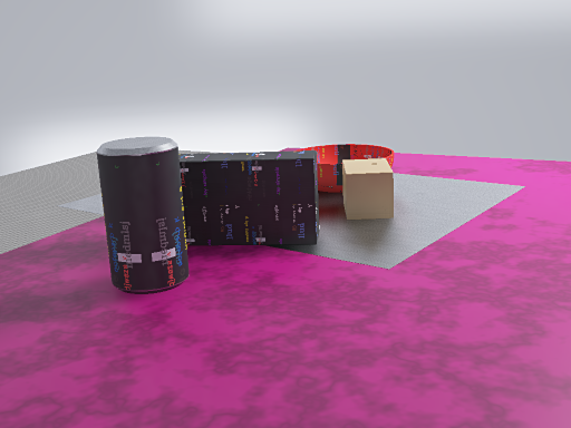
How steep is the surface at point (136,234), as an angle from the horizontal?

about 90 degrees

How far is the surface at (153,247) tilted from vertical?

about 0 degrees

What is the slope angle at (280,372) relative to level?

about 0 degrees

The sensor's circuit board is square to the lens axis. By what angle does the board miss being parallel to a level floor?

about 75 degrees

